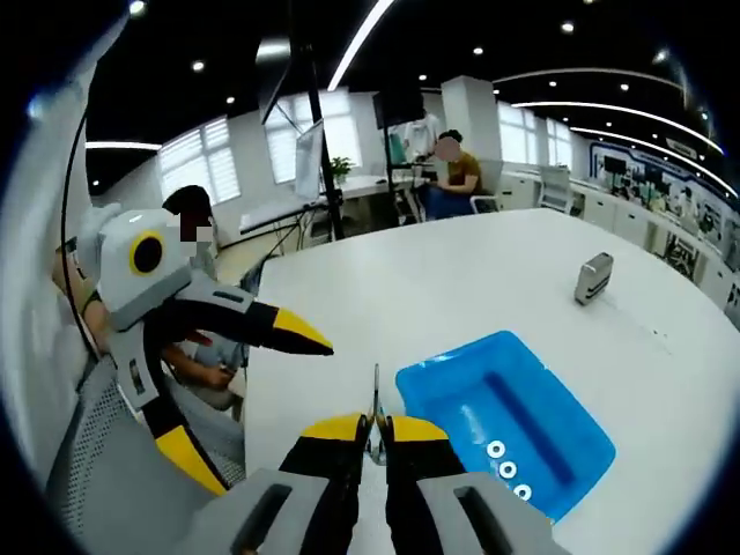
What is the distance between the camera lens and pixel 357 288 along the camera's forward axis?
423 mm

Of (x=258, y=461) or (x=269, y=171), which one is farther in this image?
(x=269, y=171)

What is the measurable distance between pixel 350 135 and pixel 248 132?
180.5 centimetres

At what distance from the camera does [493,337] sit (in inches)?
8.15

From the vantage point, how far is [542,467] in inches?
5.01

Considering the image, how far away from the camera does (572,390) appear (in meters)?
0.183

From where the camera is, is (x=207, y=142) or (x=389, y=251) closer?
(x=389, y=251)

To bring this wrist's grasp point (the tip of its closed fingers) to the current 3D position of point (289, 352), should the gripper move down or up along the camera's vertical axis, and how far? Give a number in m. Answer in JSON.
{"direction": "up", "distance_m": 0.022}

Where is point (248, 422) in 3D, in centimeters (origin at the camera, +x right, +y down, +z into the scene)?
(-13.4, 13.7, 21.0)

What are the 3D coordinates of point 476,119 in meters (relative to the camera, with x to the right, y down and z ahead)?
(1.544, -2.609, 2.701)

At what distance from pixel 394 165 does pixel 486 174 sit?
31.84 inches

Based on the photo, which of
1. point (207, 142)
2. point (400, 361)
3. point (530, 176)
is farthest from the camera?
point (207, 142)

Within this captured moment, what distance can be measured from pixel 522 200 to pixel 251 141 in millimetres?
4235

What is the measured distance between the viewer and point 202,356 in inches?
25.53

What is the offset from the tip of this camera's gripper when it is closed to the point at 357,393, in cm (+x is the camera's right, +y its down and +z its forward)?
(-2.0, 4.1, 11.3)

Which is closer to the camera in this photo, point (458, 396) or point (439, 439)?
point (439, 439)

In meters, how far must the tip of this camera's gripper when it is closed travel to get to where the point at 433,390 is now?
0.100

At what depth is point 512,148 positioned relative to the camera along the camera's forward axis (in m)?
3.727

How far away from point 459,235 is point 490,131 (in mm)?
3652

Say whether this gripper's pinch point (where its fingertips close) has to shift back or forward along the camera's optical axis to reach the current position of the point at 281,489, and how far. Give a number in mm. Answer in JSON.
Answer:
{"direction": "back", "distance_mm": 80}

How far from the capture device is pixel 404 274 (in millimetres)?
447

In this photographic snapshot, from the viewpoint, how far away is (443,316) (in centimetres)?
32.9

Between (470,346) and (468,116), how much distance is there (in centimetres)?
384.1

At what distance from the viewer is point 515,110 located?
3.330m

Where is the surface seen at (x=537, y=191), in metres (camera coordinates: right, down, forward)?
(1.945, -1.228, 2.229)

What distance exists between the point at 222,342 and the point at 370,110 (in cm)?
434.1

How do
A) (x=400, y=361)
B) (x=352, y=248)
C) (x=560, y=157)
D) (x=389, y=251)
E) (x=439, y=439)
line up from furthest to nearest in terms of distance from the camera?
(x=560, y=157) > (x=352, y=248) > (x=389, y=251) > (x=400, y=361) > (x=439, y=439)
